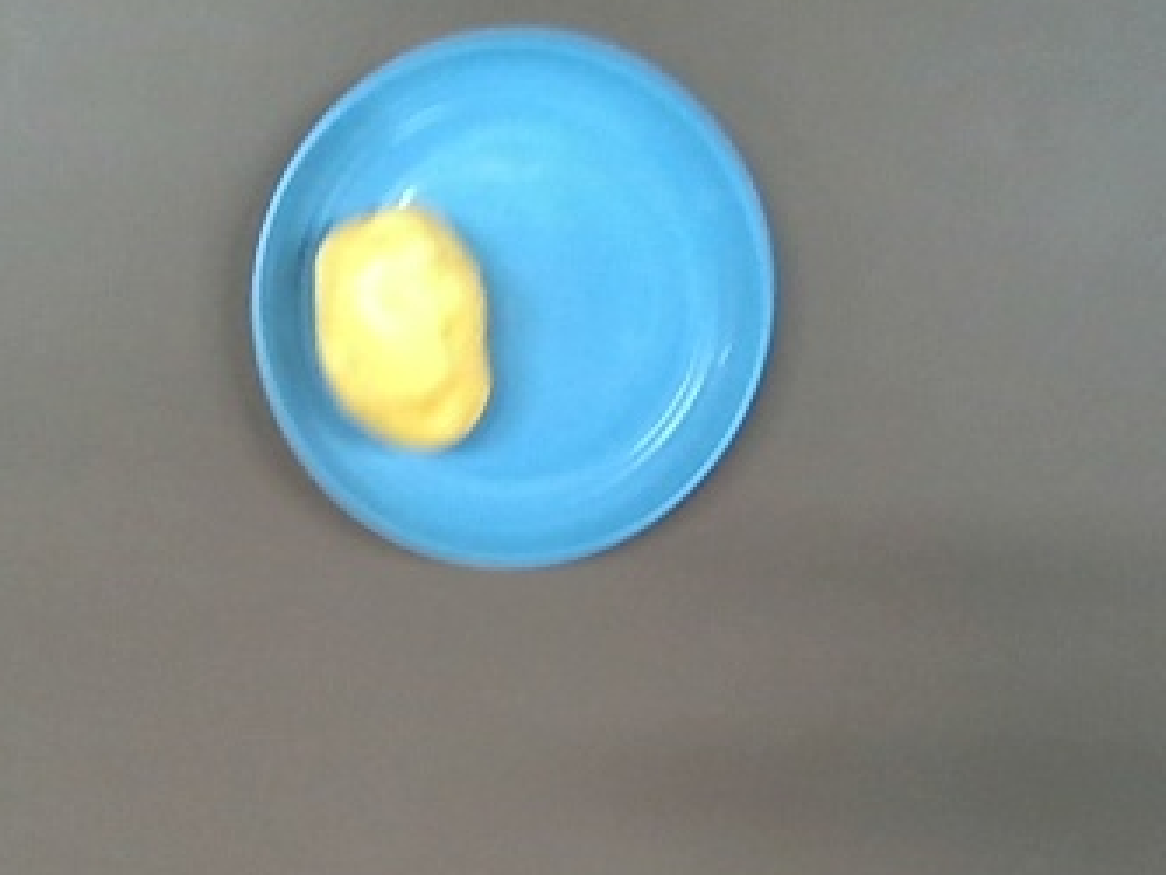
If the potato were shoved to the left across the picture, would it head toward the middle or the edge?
the edge
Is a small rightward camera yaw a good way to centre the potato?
no
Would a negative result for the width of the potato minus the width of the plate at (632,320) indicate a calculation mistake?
no
